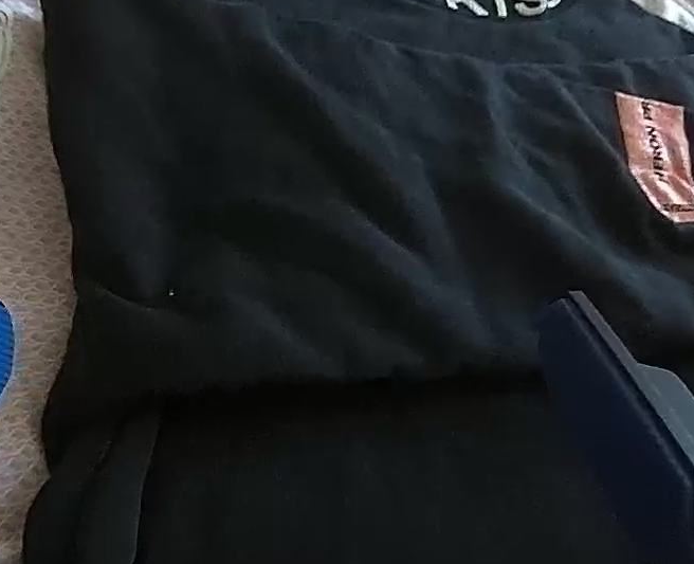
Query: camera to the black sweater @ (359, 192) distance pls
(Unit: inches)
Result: 7.9 in.
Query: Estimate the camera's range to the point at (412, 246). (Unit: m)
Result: 0.198 m.
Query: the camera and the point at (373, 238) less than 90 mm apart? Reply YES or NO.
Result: NO.
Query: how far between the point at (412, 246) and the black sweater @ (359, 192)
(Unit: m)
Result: 0.024 m.
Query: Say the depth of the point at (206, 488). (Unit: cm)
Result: 15.9 cm.
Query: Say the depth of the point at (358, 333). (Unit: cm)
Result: 17.9 cm.
